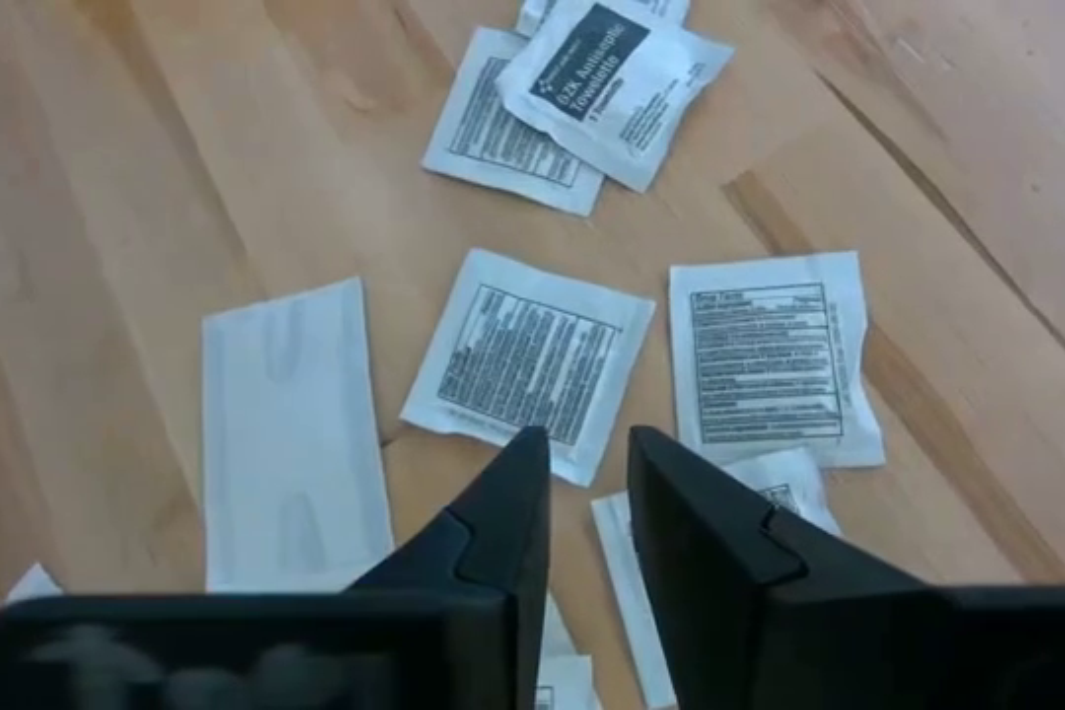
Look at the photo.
Query: will need to grip the white antiseptic towelette packet near (770,318), how wide is it
In m, please. Round it.
Result: 0.05 m
